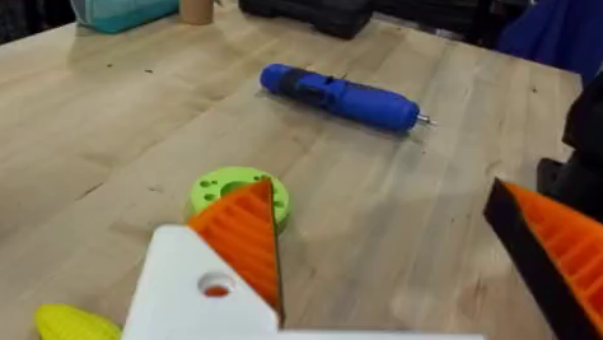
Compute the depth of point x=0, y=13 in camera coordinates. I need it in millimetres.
About 2333 mm from the camera.

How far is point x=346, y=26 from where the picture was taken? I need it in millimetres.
829 mm or so.

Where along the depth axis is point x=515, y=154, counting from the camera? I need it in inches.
The camera is 23.2 in from point x=515, y=154.

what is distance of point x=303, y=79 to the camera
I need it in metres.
Around 0.597 m.

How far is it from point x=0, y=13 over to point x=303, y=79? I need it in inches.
Looks like 96.3 in.

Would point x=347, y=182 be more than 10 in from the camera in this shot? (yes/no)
yes

